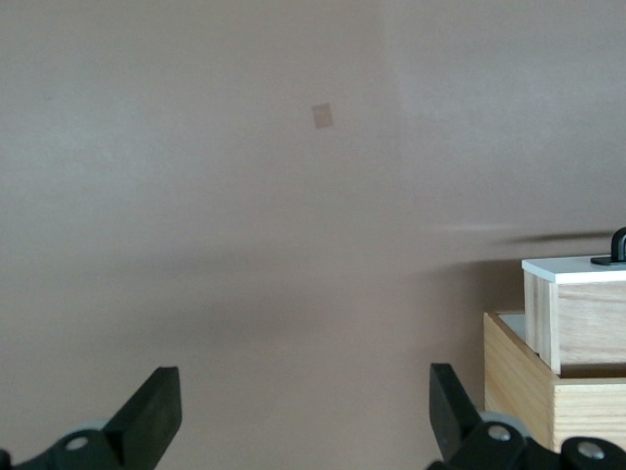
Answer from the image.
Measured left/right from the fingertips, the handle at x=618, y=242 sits 30.9 cm right.
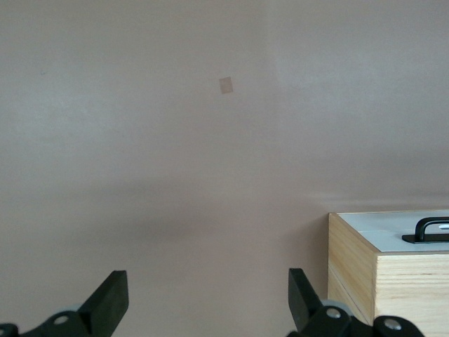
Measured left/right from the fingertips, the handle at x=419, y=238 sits 30.3 cm right.
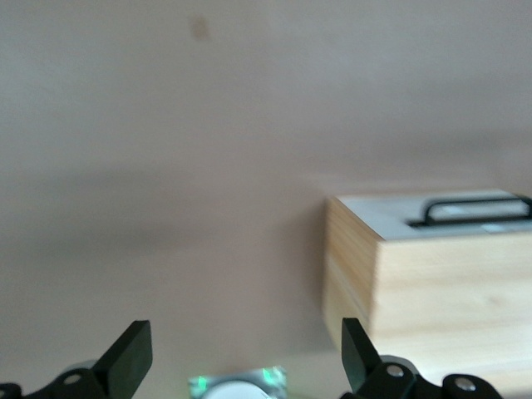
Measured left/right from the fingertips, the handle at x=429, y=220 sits 22.5 cm right.
